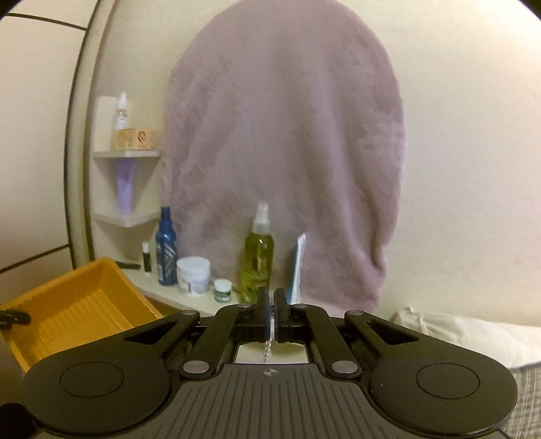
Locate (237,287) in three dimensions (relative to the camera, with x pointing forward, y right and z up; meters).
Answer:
(0.464, -0.061, -0.105)

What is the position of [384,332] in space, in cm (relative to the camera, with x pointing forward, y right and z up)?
(7.1, 3.7, -3.3)

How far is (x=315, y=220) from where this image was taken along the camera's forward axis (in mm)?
393

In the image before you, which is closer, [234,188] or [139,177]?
[234,188]

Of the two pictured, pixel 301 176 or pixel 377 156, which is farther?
pixel 301 176

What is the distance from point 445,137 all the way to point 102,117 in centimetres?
65.2

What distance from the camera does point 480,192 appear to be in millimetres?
332

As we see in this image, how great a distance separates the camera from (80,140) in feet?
1.600

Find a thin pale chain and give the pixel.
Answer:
[267,351]

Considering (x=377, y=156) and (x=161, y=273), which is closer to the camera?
(x=377, y=156)

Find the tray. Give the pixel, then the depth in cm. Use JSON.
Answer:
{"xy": [78, 304], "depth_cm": 35.2}

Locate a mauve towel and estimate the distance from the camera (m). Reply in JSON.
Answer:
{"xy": [287, 152], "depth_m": 0.378}

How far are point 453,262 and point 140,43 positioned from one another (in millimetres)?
837

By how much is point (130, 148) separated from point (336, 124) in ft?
1.183

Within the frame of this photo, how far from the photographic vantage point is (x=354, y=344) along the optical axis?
7.4 centimetres

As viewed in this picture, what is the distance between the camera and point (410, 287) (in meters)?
0.412

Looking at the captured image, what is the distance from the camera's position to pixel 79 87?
44.4 centimetres

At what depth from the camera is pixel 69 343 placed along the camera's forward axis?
291 millimetres

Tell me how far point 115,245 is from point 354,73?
23.48 inches

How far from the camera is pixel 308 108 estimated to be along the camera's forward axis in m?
0.349
